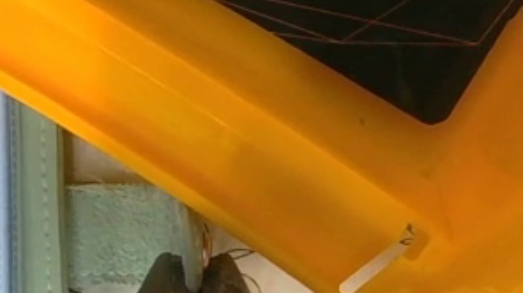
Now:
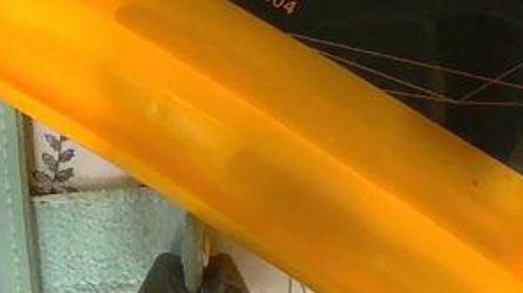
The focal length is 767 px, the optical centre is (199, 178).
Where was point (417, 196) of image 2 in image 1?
[284, 112]
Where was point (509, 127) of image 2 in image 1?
[389, 66]
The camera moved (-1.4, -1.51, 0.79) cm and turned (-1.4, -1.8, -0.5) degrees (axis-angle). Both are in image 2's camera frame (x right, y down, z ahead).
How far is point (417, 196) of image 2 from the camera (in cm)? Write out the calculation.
Match in image 1: (284, 112)
Lens distortion: small
Corrected for the turn = (284, 112) rotated by (1.4, 1.8, 0.5) degrees = (309, 94)
Shift in x = 309 − 417 = -108 px
Pixels from centre = 309 − 199 = 110 px
Depth = (focal length × move right − pixels from centre × move ahead) ÷ shift = (767 × (-1.4) − 110 × 0.79) ÷ (-108) = (-1073.8 − 86.9) ÷ (-108) = -1160.7 ÷ (-108) = 10.7 cm
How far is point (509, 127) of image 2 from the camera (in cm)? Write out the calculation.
Match in image 1: (389, 66)
Lens distortion: small
Corrected for the turn = (389, 66) rotated by (1.4, 1.8, 0.5) degrees = (417, 48)
Shift in x = 417 − 509 = -92 px
Pixels from centre = 417 − 199 = 218 px
Depth = (focal length × move right − pixels from centre × move ahead) ÷ shift = (767 × (-1.4) − 218 × 0.79) ÷ (-92) = (-1073.8 − 172.22) ÷ (-92) = -1246.02 ÷ (-92) = 13.5 cm
